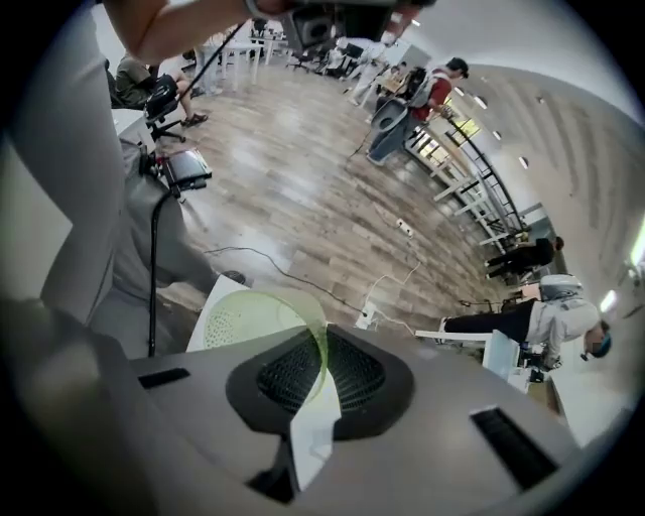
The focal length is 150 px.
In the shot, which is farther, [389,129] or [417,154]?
[417,154]

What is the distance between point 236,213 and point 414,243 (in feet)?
5.887

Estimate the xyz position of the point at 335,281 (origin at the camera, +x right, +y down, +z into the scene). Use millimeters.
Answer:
(66, 217, 1170)

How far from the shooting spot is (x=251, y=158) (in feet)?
4.046

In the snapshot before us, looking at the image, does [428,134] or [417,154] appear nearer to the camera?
[428,134]

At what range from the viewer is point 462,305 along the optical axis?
64.65 inches

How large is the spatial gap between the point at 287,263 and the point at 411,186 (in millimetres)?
2014

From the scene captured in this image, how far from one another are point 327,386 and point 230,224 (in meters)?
1.166

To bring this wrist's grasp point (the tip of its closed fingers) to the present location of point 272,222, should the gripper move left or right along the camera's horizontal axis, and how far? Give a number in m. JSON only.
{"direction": "left", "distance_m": 0.414}

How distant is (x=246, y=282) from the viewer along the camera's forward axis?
0.965 meters

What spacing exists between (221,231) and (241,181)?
1.562 ft

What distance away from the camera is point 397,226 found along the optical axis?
1.576 metres

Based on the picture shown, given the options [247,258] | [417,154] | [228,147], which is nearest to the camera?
[247,258]

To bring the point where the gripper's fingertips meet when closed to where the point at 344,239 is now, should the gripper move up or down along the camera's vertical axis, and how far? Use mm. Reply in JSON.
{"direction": "up", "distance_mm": 177}

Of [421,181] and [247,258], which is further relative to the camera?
[421,181]

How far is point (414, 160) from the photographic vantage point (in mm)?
2266

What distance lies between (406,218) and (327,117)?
6.165 ft

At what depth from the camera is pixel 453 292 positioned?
163.0 centimetres

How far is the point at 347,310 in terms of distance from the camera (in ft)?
3.716

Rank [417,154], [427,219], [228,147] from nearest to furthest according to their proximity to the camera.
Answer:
1. [228,147]
2. [427,219]
3. [417,154]

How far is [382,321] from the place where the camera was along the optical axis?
46.85 inches

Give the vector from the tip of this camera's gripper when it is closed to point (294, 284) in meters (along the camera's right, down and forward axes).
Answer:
(-0.221, 0.169, 0.962)

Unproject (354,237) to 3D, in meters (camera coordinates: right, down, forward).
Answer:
(0.246, -0.147, 1.343)

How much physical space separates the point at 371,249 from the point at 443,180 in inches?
100.42

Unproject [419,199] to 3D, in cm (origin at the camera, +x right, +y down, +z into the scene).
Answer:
(132.6, -78.0, 191.6)

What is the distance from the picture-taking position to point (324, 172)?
4.769 feet

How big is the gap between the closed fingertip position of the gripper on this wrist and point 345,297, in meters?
1.102
